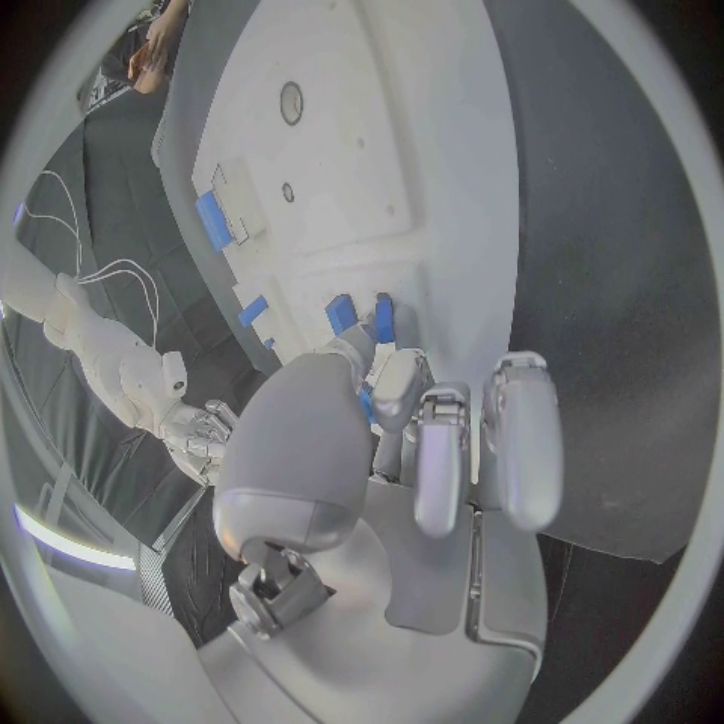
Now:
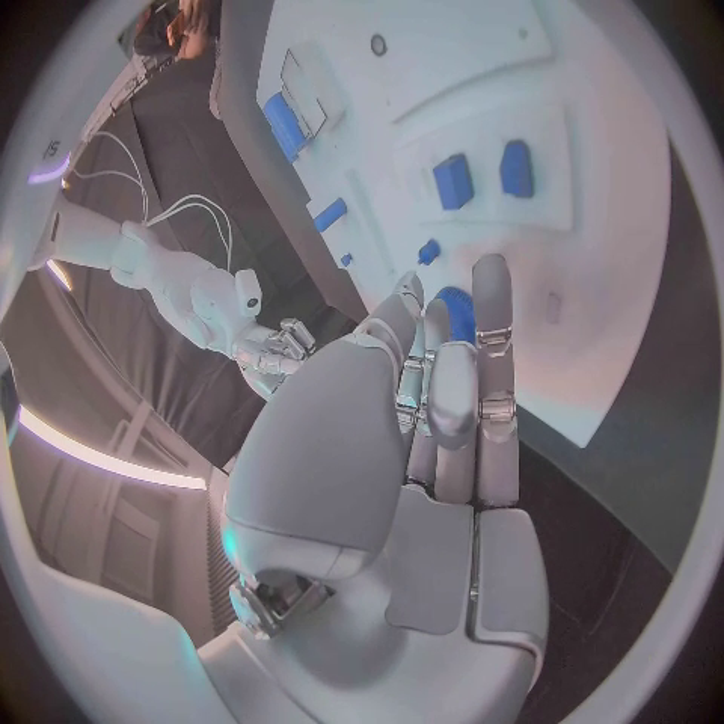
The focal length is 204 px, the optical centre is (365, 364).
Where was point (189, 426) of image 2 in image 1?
[113, 497]
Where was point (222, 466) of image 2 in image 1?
[151, 545]
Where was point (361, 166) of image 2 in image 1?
[278, 277]
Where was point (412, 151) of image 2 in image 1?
[315, 281]
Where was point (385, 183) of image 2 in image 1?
[296, 296]
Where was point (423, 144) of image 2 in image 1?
[322, 278]
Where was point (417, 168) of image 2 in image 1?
[319, 294]
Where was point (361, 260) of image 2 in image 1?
[280, 347]
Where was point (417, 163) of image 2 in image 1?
[319, 290]
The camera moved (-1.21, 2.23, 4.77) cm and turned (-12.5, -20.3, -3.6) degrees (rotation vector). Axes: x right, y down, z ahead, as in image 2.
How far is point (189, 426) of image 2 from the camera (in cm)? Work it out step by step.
Match in image 1: (113, 497)
Lens distortion: too large to triangulate
Depth by eye ~ 94.6 cm
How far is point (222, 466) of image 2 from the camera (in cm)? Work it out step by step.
Match in image 1: (151, 545)
Lens distortion: too large to triangulate
Depth by eye ~ 117.3 cm
